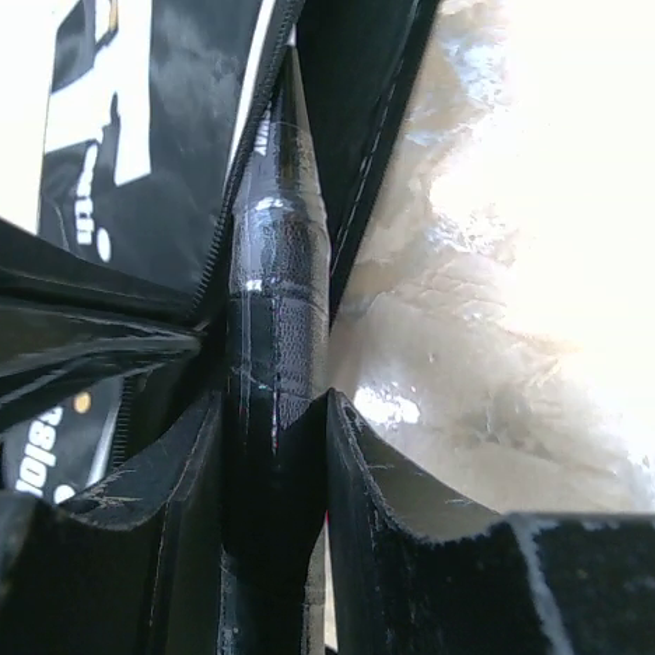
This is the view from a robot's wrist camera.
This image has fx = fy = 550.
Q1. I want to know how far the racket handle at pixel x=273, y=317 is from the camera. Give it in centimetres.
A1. 13

